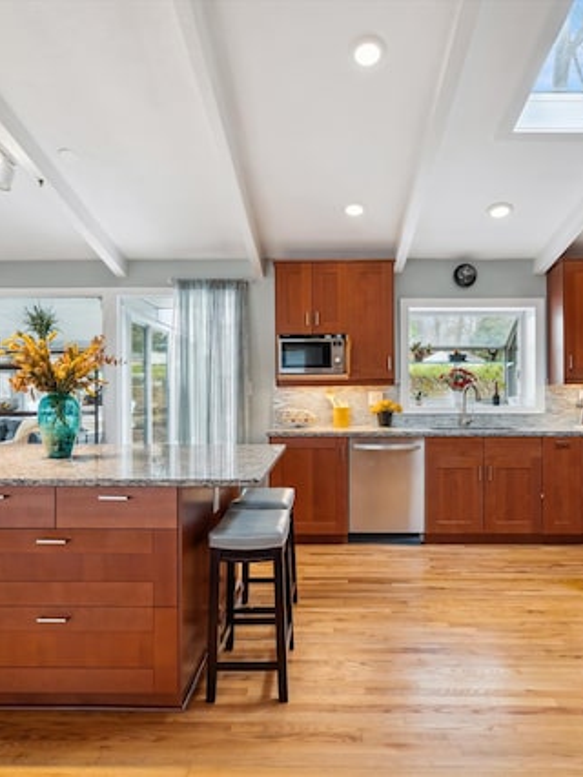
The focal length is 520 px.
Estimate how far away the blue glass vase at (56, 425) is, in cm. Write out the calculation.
Endpoints: (58, 393), (58, 459)
True size ≈ 30.3 cm
Size in the image = 459 - 393 = 66 px
Distance = focal length * true size / size in the image = 520 * 30.3 / 66 = 238.7 cm
